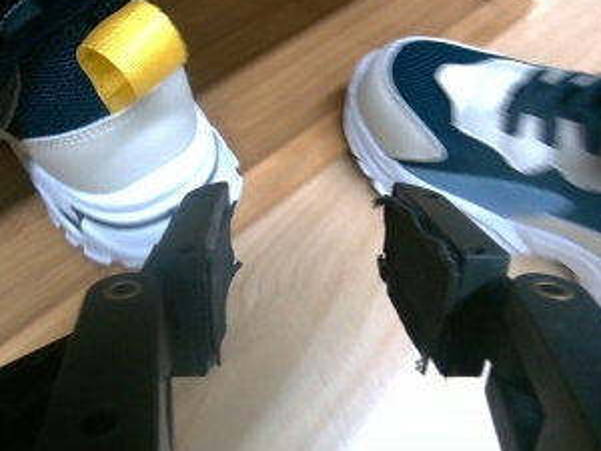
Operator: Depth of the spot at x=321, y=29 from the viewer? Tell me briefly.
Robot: Around 27.1 cm.
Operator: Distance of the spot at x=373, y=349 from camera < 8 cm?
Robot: No
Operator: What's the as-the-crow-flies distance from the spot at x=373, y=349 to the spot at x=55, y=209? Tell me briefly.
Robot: Best guess: 14.5 cm.
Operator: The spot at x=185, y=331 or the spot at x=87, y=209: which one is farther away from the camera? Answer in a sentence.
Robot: The spot at x=87, y=209 is the more distant one.
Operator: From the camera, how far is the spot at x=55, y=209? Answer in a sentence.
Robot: It's roughly 16.9 cm from the lens.
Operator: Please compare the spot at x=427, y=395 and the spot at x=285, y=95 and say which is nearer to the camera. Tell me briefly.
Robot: The spot at x=427, y=395.
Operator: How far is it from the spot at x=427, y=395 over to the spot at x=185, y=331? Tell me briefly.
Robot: About 13.8 cm, straight-line.
